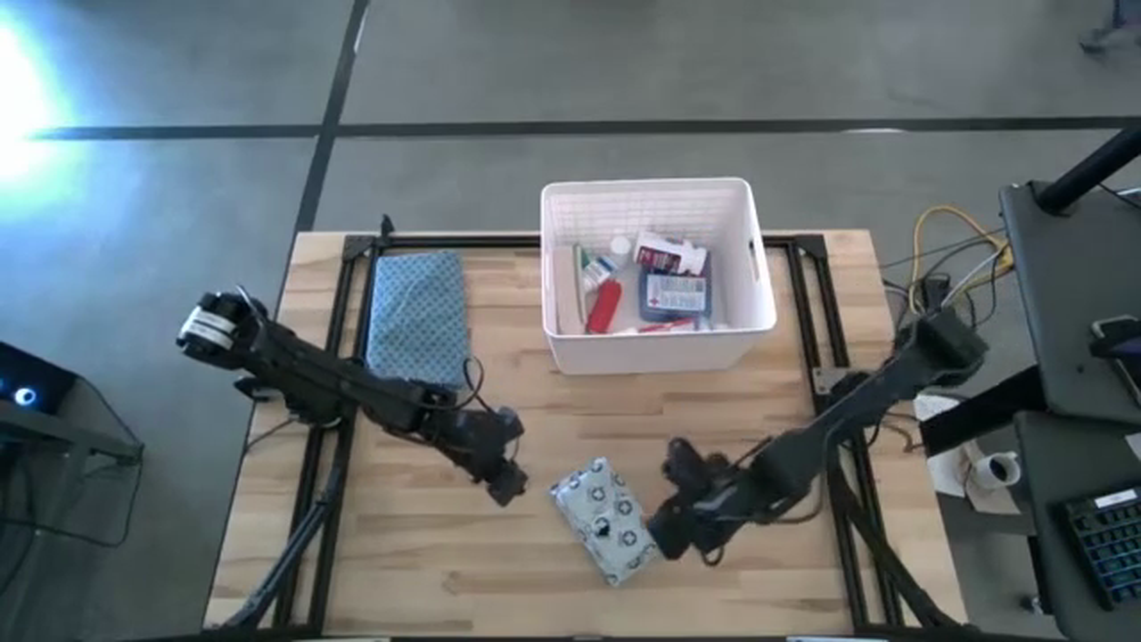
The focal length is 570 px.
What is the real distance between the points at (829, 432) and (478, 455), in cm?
46.7
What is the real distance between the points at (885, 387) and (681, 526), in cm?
31.5
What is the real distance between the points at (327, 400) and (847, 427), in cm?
75.5
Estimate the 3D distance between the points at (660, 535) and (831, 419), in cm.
26.8
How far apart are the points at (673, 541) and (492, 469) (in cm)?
27.1
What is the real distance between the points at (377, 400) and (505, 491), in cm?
21.2
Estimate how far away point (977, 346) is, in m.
0.655
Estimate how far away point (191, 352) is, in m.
0.668
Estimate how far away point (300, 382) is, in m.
0.858
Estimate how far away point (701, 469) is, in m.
0.793
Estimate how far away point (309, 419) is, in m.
0.907
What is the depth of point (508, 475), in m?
0.788
